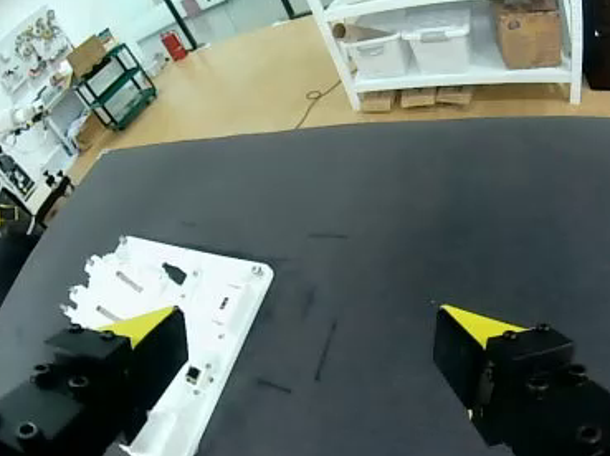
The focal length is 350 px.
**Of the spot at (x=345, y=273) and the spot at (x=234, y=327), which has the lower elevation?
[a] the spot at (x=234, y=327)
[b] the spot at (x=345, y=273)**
[b] the spot at (x=345, y=273)

